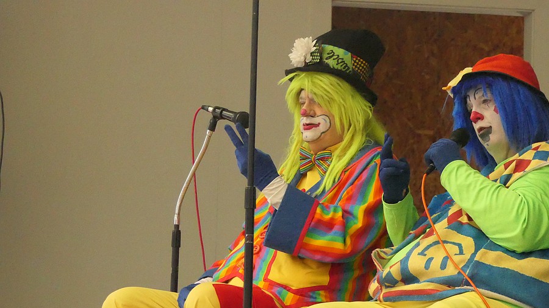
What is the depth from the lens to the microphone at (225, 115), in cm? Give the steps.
Opposite edges: (201, 106), (248, 126)
Actual span parallel to the image plane ≈ 14.6 cm
Span in pixels = sqrt((248 - 201)^2 + (126 - 106)^2) = 51 px
Focal length ≈ 3430 px
Distance from the camera = focal length * actual span / span in pixels = 3430 * 14.6 / 51 = 981.9 cm
